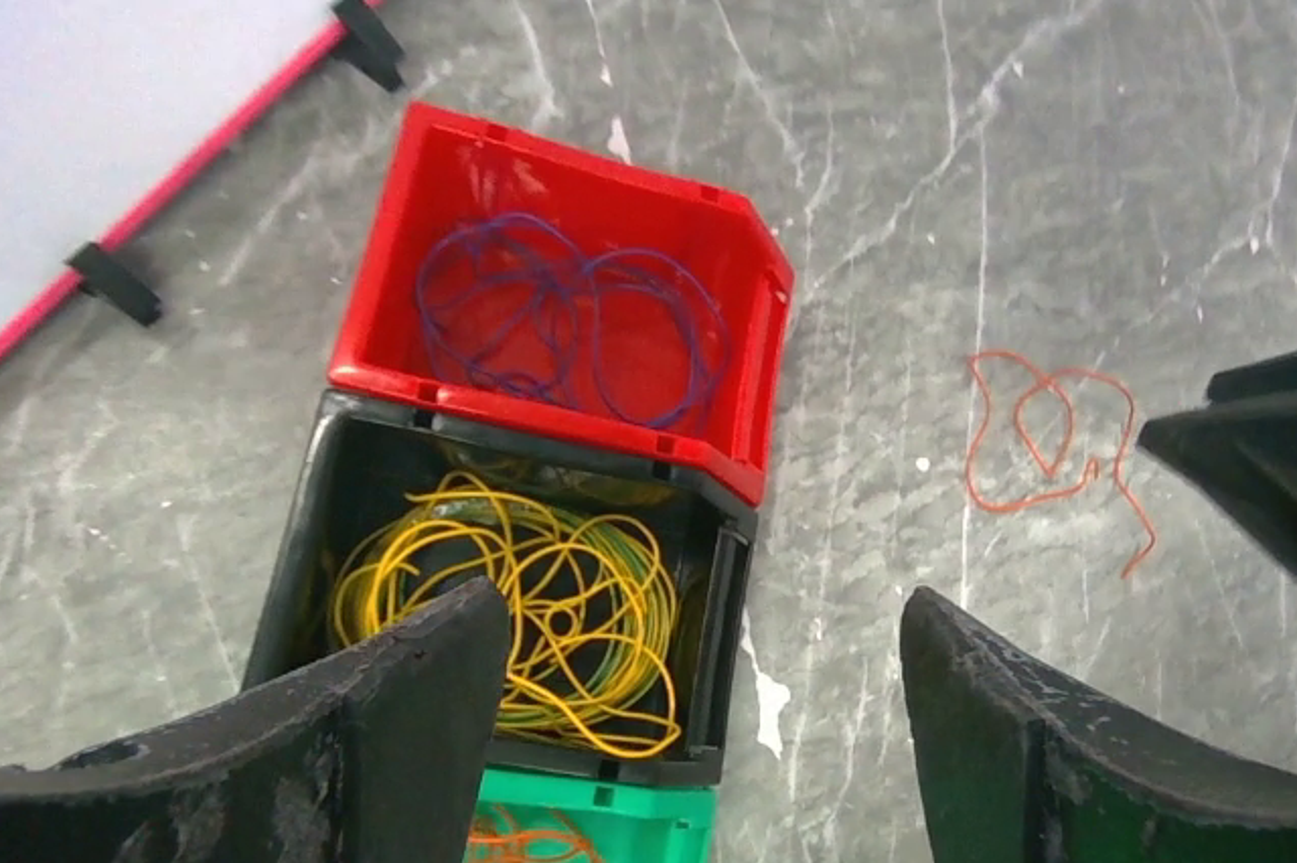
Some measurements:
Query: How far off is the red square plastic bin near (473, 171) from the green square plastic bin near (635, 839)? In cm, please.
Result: Approximately 28.7 cm
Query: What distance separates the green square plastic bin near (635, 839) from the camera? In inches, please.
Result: Approximately 14.7 in
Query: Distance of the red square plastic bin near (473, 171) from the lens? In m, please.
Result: Approximately 0.356 m
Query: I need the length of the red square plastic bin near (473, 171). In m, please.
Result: Approximately 0.183 m
